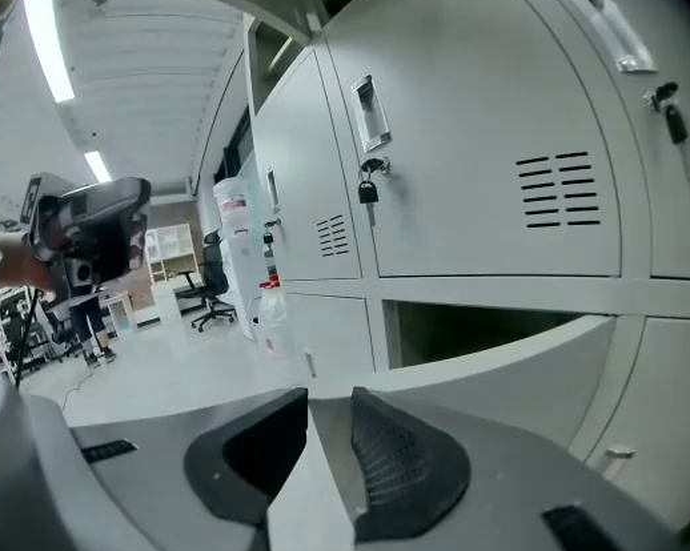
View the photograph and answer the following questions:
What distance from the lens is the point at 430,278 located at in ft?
0.73

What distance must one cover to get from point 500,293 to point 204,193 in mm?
4376

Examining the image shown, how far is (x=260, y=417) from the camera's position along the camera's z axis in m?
0.06

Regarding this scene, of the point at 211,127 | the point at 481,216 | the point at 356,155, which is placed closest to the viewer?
the point at 481,216

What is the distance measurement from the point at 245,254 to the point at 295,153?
127.3cm

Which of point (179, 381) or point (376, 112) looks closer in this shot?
point (376, 112)

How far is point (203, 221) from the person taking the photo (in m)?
3.48

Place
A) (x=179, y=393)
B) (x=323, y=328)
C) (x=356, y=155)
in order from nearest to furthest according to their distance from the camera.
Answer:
(x=356, y=155) → (x=323, y=328) → (x=179, y=393)

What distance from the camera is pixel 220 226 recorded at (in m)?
3.33

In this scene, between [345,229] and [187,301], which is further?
[187,301]

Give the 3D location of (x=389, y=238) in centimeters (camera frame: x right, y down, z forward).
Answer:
(5.7, -4.7, 25.2)

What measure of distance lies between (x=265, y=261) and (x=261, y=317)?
2.679ft

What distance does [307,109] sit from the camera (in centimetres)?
30.3

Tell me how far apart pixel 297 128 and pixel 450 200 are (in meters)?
0.32

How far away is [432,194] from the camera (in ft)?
0.66

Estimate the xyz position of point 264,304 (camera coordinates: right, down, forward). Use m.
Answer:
(-0.358, 0.126, 0.846)

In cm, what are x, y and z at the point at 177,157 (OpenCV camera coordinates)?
(-289.3, -215.8, 263.6)

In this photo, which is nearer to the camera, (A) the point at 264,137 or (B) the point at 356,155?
(B) the point at 356,155

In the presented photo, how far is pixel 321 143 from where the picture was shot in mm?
299

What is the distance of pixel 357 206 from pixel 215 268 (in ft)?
8.45

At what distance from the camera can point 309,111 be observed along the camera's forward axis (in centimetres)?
29.9

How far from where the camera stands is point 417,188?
8.33 inches

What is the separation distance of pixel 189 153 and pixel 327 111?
410.1 cm
